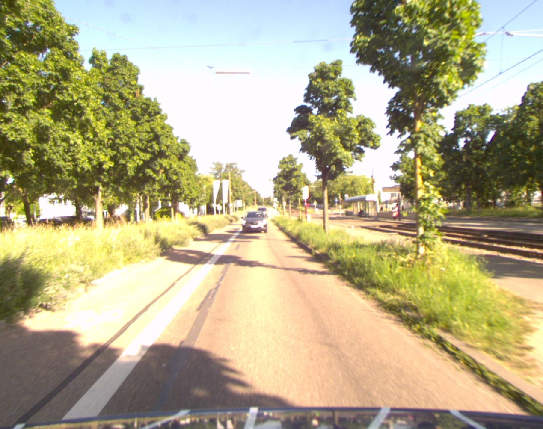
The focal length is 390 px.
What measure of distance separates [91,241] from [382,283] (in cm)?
750

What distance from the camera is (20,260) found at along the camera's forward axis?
7013mm

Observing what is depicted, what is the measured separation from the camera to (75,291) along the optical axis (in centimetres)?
678

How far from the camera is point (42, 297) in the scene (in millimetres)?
5985

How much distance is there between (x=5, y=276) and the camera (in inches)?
217

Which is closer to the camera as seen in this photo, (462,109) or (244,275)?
(244,275)

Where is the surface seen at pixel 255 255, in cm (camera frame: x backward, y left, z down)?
(-1444, 65, 153)

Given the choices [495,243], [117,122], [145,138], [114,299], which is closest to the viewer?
[114,299]

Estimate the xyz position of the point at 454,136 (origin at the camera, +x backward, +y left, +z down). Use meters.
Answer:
(-50.39, -22.93, -9.91)

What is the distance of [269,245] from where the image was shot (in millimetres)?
18459

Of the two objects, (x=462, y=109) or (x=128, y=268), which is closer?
(x=128, y=268)

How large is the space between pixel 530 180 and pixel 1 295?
4600 centimetres

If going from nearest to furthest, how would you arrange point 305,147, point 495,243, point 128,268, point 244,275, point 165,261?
point 244,275, point 128,268, point 165,261, point 305,147, point 495,243

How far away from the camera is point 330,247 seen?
1220 cm

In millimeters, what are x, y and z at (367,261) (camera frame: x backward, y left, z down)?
(-9292, -2231, 1122)

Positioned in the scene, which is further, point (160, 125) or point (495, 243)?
point (160, 125)

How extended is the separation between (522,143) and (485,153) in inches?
163

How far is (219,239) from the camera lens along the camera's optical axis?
23189 millimetres

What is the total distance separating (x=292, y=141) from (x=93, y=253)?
37.1 feet

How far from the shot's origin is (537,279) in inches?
322

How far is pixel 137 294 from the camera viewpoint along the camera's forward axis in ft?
25.9

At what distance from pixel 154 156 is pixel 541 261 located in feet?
80.0

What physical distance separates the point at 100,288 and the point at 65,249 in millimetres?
1648
